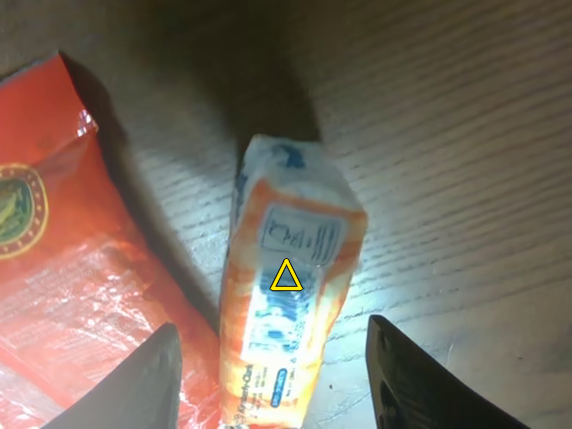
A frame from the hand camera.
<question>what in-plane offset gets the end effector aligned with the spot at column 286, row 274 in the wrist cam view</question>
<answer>0.005m right / 0.021m up</answer>
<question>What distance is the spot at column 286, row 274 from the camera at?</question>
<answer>Approx. 0.089m</answer>
